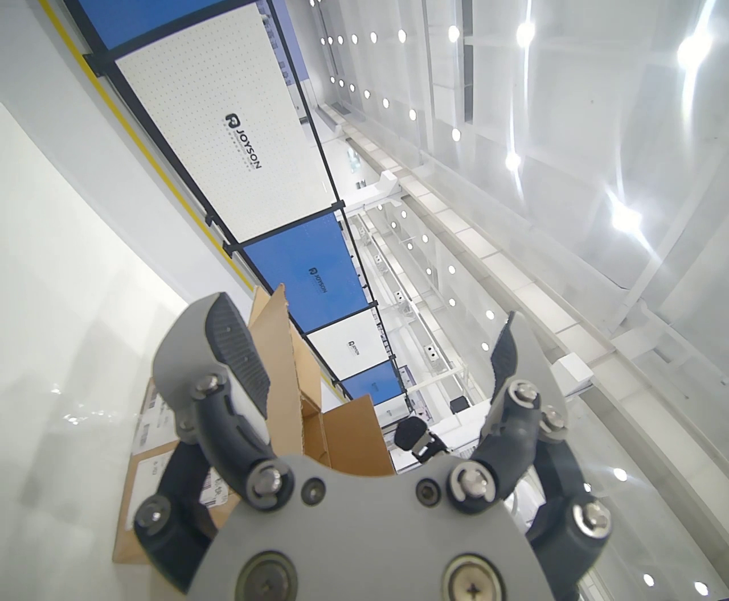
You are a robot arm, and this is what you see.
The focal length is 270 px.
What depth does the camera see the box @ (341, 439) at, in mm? 584 mm.
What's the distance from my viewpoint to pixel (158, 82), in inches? 63.7 in.
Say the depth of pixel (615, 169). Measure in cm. 582.9 cm.
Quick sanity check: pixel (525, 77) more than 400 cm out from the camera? Yes.
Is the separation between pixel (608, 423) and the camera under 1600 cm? Yes.
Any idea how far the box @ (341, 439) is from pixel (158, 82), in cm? 237.9 cm.
